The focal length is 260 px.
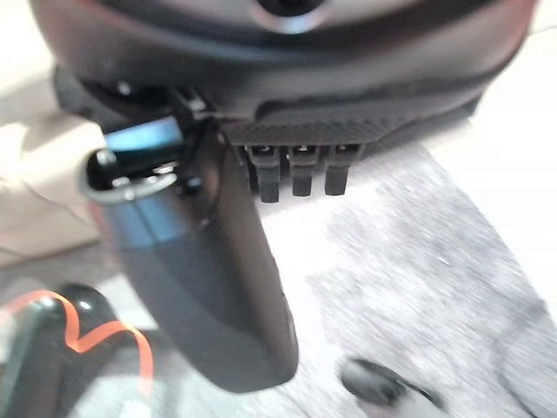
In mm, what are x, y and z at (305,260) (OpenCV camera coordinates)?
(68, 106, 636)

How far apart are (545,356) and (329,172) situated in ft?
1.86

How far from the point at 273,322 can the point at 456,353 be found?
1.825 ft

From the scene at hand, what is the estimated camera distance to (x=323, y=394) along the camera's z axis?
506mm

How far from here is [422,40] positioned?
0.136 ft

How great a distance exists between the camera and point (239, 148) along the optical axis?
118mm

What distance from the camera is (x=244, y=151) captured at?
0.13 metres

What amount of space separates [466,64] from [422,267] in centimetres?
59.2

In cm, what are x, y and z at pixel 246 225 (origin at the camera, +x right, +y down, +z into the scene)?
(-0.7, 0.2, 6.2)

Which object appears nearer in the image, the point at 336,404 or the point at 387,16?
the point at 387,16

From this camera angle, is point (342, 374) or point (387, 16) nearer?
point (387, 16)

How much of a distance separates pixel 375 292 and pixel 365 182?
28.1 cm

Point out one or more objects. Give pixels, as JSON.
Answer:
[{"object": "orange cable", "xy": [95, 335]}]

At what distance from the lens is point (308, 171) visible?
14.8 centimetres

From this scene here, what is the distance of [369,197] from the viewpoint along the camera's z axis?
0.66 meters

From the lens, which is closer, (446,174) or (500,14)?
(500,14)

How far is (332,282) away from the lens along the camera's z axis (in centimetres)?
59.4

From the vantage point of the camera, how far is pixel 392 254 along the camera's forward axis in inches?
22.95
